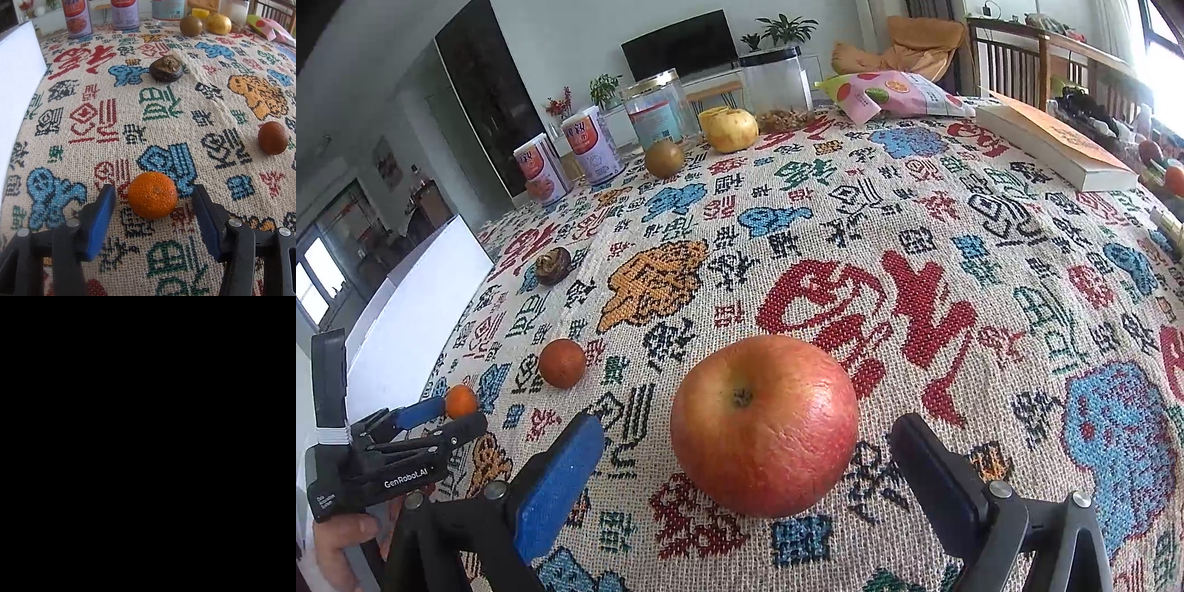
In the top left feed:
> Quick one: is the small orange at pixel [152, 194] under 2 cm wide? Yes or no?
No
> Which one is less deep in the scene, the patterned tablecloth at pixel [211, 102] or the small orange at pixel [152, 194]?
small orange
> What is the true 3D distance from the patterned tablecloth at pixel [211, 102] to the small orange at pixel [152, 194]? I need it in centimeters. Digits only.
12.8
